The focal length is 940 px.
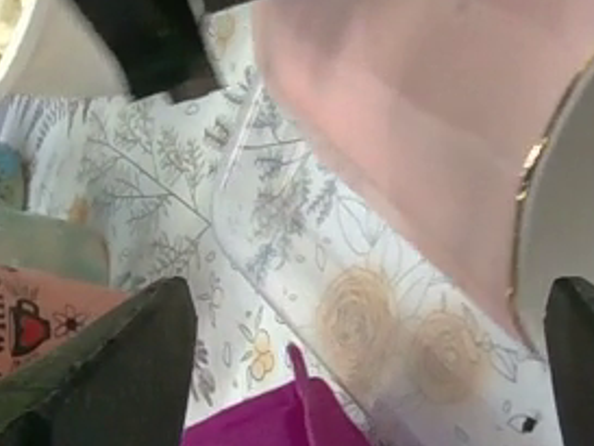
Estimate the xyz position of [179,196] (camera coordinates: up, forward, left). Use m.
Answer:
(0.012, 0.407, 0.049)

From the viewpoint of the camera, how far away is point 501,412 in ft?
0.811

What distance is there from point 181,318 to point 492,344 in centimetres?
13.2

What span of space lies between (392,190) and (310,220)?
15.6 cm

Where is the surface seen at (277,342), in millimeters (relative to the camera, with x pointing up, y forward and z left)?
(-41, 333, 6)

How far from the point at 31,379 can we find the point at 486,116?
80 millimetres

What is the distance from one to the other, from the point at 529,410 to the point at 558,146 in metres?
0.114

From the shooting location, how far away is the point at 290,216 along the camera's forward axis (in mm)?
338

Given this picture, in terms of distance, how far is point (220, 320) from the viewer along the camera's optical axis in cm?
36.6

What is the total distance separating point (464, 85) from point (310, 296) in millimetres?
177

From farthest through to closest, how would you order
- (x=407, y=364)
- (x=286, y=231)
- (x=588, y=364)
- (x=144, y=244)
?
(x=144, y=244), (x=286, y=231), (x=407, y=364), (x=588, y=364)

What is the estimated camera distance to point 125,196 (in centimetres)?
45.1

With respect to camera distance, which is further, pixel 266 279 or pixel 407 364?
pixel 266 279

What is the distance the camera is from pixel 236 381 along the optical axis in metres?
0.352

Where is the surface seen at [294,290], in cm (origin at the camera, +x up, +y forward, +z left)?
(-2.3, 32.9, 0.0)

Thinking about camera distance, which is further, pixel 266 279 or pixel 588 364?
pixel 266 279

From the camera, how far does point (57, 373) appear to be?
0.105 meters

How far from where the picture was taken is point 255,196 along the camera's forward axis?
0.359 m

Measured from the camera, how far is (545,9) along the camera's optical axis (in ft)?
0.473

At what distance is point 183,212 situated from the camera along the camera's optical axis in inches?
15.84

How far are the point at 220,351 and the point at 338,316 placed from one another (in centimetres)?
7.1

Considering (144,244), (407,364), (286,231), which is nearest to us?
(407,364)
